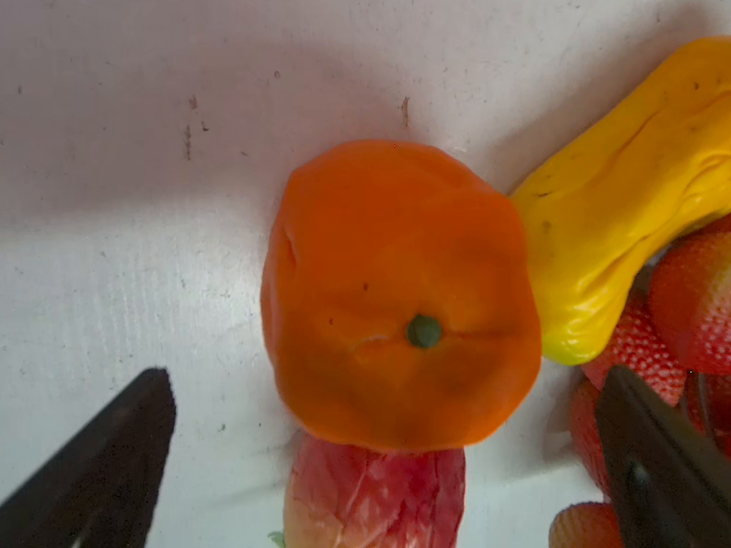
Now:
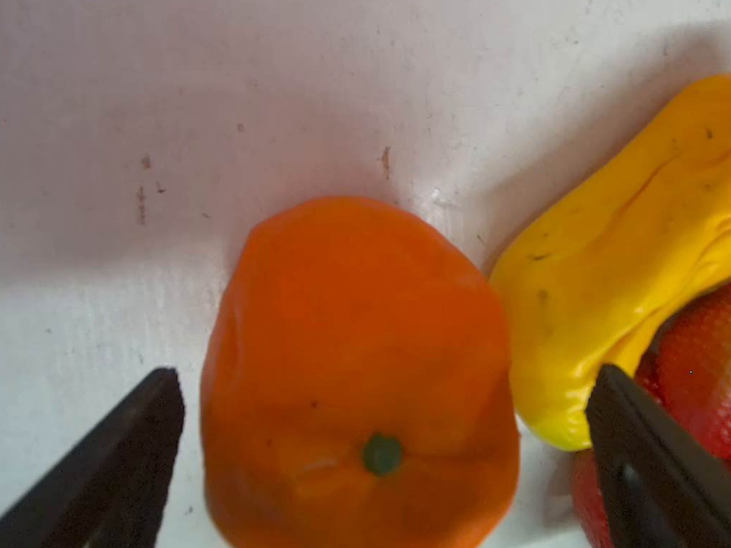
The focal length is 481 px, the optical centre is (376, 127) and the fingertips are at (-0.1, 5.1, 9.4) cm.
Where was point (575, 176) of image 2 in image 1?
[575, 129]
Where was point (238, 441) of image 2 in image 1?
[303, 324]
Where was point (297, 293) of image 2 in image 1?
[337, 201]
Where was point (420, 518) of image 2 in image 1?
[460, 384]
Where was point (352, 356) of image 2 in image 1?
[388, 244]
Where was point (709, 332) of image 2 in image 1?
[694, 259]
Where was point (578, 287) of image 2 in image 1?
[578, 217]
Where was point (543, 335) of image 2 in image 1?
[547, 258]
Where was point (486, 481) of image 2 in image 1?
[511, 355]
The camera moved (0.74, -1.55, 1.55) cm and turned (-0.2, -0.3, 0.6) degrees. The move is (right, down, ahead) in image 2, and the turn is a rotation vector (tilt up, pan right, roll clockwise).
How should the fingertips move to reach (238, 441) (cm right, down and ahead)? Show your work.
In image 1: (303, 324)
Lens distortion: small
Without the rotation = (303, 324) rotated by (0.2, 0.3, -0.6) degrees = (308, 323)
Shift in y = 323 - 441 = -118 px
Pixels from centre = 323 - 127 = 196 px
Depth = (focal length × move down - pixels from centre × move ahead) / shift = (481 × (-1.55) - 196 × 1.55) / (-118) = (-745.55 - 303.8) / (-118) = -1049.35 / (-118) = 8.9 cm
Right of the camera ≈ -2.6 cm
Down from the camera ≈ 5.4 cm
From the fingertips = (right, down, depth) - fingertips = (-2.6, 5.4, 8.9) - (-0.1, 5.1, 9.4) = (-2.5, 0.3, -0.5) cm
Between the fingers? maybe
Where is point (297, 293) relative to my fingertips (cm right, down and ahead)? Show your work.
In image 1: (337, 201)
Lens distortion: small
Without the rotation = (337, 201) rotated by (0.2, 0.3, -0.6) degrees = (340, 200)
Shift in y = 200 - 293 = -93 px
Pixels from centre = 200 - 127 = 73 px
Depth = (focal length × move down - pixels from centre × move ahead) / shift = (481 × (-1.55) - 73 × 1.55) / (-93) = (-745.55 - 113.15) / (-93) = -858.7 / (-93) = 9.2 cm
Right of the camera ≈ -1.5 cm
Down from the camera ≈ 3.0 cm
From the fingertips = (right, down, depth) - fingertips = (-1.5, 3.0, 9.2) - (-0.1, 5.1, 9.4) = (-1.4, -2.1, -0.2) cm
Between the fingers? no
